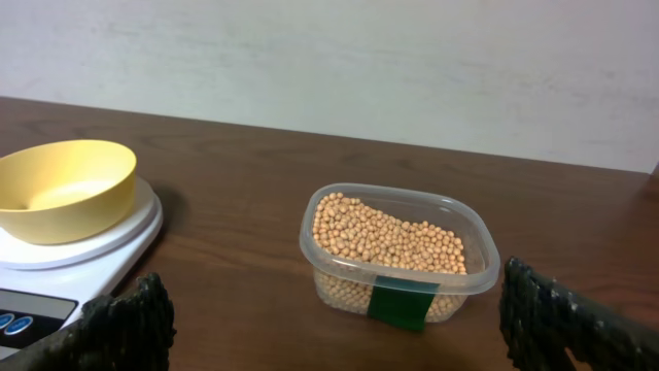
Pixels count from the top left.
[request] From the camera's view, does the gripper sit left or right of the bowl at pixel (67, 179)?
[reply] right
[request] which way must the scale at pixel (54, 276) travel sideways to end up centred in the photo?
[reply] right
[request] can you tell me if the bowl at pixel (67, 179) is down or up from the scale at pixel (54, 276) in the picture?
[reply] up
